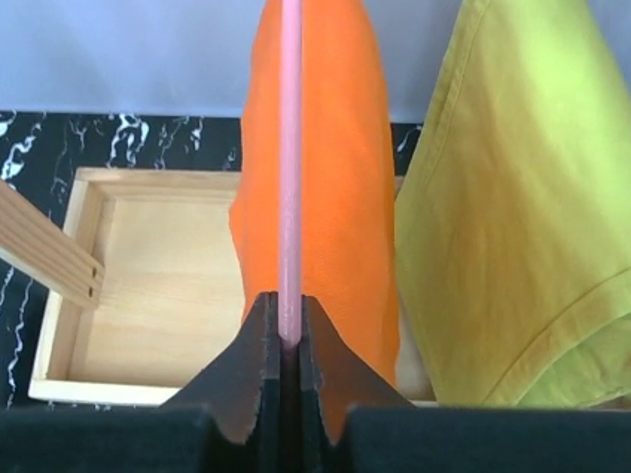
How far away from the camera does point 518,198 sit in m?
0.300

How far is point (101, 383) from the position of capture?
572 millimetres

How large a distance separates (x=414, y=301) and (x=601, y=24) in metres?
0.307

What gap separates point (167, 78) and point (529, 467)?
0.647m

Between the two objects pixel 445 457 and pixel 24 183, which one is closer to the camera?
pixel 445 457

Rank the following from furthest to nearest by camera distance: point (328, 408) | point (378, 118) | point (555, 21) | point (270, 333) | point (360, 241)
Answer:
point (555, 21) → point (378, 118) → point (360, 241) → point (270, 333) → point (328, 408)

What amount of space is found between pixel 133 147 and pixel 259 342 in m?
0.617

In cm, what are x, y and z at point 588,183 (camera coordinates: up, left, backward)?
(2.3, -12.0, -26.0)

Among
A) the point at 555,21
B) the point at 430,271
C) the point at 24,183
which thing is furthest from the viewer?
the point at 24,183

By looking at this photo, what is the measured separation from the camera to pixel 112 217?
63.3cm

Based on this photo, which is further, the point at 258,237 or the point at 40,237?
the point at 40,237

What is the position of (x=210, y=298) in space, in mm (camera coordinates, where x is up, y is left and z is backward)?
(-64, 109, -601)

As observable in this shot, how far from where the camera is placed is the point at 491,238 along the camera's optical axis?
0.342 meters

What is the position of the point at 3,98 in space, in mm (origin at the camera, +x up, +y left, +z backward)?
(165, 374, -679)

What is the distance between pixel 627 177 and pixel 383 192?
0.360 feet

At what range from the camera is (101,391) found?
1.721ft

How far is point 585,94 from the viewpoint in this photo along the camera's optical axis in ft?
0.894

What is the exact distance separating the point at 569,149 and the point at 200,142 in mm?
483

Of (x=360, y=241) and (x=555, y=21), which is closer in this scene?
(x=360, y=241)

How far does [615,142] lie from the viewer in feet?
0.855

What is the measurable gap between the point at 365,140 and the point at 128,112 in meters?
0.531

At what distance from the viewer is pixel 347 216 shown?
213 millimetres

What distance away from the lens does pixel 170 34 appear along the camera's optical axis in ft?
1.832
